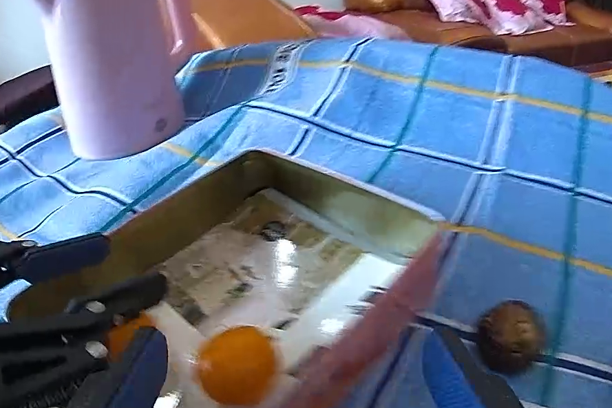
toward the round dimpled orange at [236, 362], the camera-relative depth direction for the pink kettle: closer
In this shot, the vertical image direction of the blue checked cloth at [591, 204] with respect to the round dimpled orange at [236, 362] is up.
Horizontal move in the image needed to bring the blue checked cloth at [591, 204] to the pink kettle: left.
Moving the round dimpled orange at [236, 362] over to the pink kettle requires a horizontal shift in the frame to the left.
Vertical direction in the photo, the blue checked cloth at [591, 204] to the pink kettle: up.
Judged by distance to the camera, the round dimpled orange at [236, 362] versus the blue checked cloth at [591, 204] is closer.
